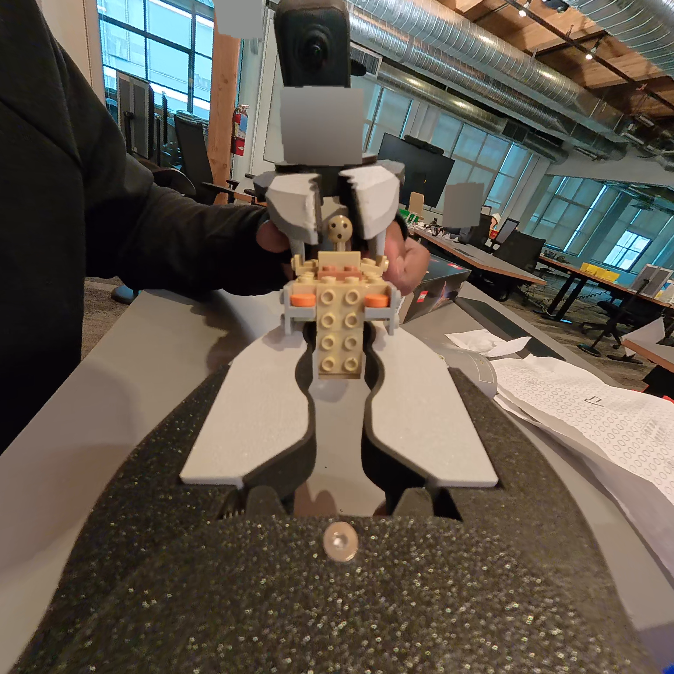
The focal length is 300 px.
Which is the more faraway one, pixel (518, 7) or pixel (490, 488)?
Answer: pixel (518, 7)
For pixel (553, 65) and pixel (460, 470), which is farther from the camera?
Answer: pixel (553, 65)
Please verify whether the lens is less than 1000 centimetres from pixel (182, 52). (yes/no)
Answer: yes
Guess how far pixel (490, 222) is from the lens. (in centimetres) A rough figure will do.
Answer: 463 centimetres
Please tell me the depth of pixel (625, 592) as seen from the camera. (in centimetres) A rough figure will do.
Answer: 19 centimetres
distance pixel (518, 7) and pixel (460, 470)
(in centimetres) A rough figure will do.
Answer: 496 centimetres
